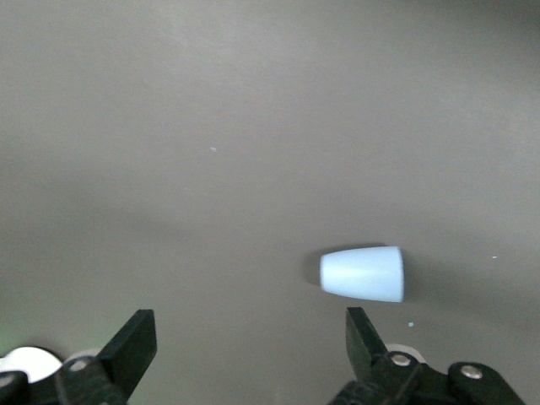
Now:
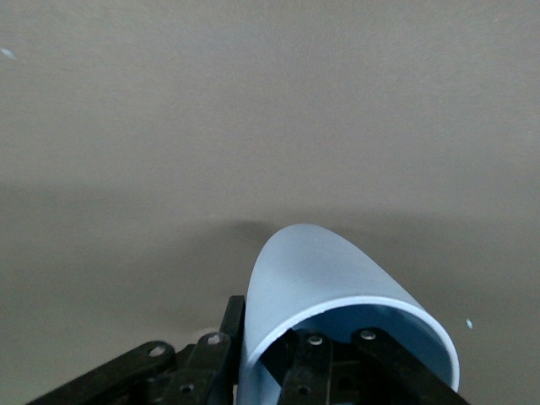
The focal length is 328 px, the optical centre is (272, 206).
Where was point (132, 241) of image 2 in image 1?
[249, 244]
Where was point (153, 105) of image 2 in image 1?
[275, 185]
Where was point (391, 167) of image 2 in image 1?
[382, 234]
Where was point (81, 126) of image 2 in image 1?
[240, 188]
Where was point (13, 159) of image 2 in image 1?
[207, 196]
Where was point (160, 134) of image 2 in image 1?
[275, 198]
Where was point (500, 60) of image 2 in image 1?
[444, 194]
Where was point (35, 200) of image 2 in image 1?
[211, 216]
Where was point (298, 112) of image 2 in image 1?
[341, 200]
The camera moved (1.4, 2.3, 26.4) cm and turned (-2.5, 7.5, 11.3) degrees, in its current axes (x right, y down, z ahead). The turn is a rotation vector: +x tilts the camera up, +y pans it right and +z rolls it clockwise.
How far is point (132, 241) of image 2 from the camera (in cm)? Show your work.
Same point in image 1: (249, 244)
Lens distortion: small
Without the rotation = (249, 244) rotated by (2.5, -7.5, -11.3) degrees = (212, 238)
Shift in x = 212 - 132 = 80 px
Pixels from centre = 212 - 272 = -60 px
Depth = (focal length × move right - pixels from centre × move ahead) / shift = (328 × 1.4 - (-60) × 26.4) / 80 = (459.2 - (-1584)) / 80 = 2043.2 / 80 = 25.5 cm
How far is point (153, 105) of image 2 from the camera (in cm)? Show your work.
Same point in image 1: (275, 185)
Lens distortion: small
Without the rotation = (275, 185) rotated by (2.5, -7.5, -11.3) degrees = (226, 174)
Shift in x = 226 - 153 = 73 px
Pixels from centre = 226 - 272 = -46 px
Depth = (focal length × move right - pixels from centre × move ahead) / shift = (328 × 1.4 - (-46) × 26.4) / 73 = (459.2 - (-1214.4)) / 73 = 1673.6 / 73 = 22.9 cm
